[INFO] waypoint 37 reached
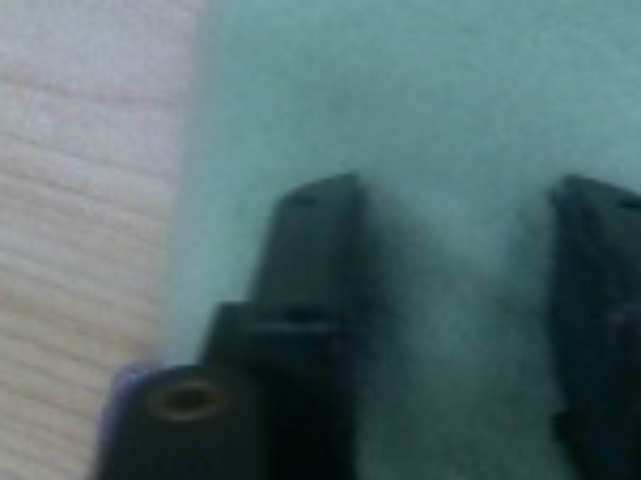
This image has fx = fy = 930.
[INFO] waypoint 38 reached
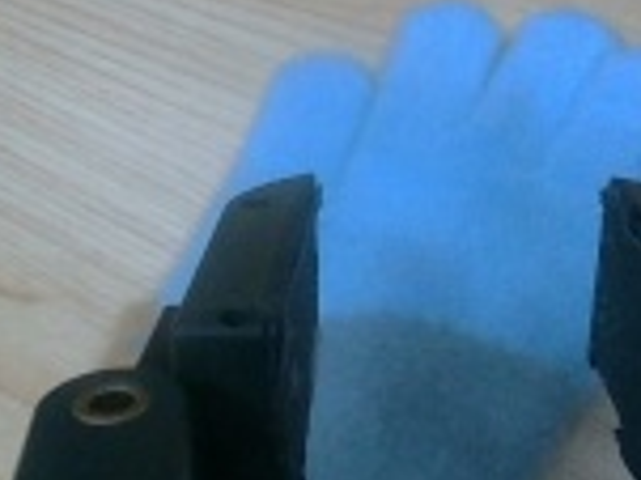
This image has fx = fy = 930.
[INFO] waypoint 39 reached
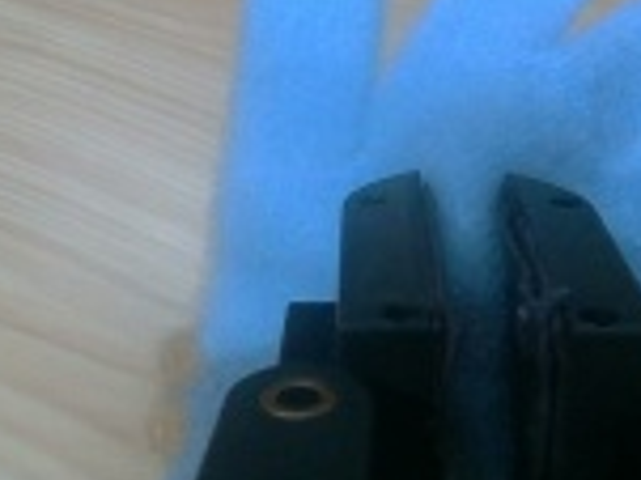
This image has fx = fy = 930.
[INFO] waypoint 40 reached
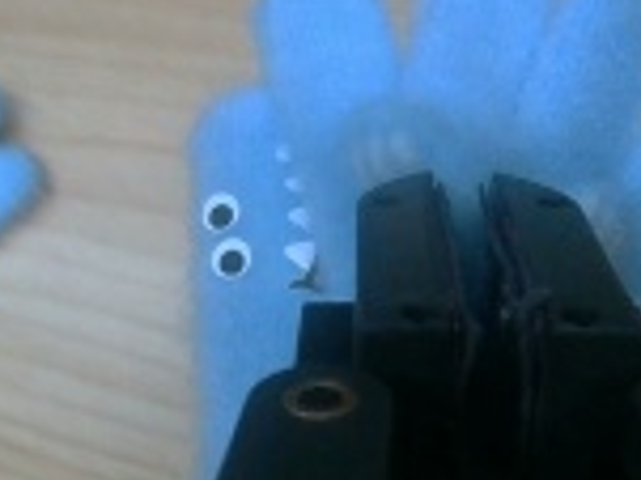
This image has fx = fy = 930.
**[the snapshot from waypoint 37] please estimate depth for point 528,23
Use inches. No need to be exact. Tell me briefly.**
4 inches.

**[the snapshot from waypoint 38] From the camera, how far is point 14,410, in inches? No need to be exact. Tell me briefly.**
Close to 6 inches.

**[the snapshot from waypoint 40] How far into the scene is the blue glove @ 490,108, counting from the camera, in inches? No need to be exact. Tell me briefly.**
Its depth is about 6 inches.

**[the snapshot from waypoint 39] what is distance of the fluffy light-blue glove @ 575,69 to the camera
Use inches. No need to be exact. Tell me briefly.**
Approximately 6 inches.

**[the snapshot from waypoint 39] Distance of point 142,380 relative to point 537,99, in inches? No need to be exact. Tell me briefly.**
4 inches

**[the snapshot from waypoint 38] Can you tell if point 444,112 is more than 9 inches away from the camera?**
No

